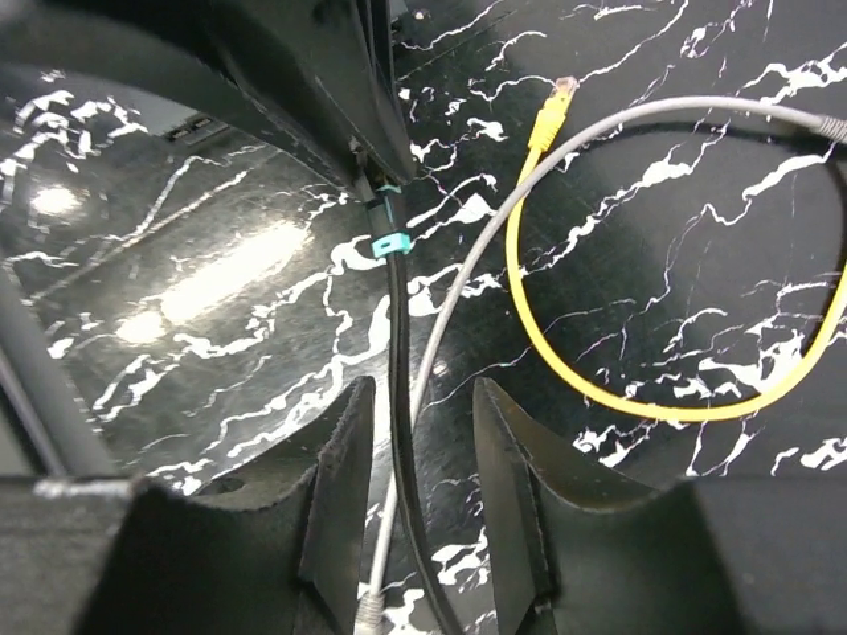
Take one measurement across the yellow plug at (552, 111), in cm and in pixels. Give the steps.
Physical size ≈ 4.7 cm
Opposite edges: (534, 149), (570, 77)
Size in the image = sqrt((570 - 534)^2 + (149 - 77)^2) = 80 px
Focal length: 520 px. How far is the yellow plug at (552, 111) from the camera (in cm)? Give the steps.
Distance from the camera = focal length * physical size / size in the image = 520 * 4.7 / 80 = 30.6 cm
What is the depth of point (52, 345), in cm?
30.4
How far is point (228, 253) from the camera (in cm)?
30.2
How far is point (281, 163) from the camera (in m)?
0.303
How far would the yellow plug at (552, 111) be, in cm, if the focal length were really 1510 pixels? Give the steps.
Distance from the camera = focal length * physical size / size in the image = 1510 * 4.7 / 80 = 88.7 cm
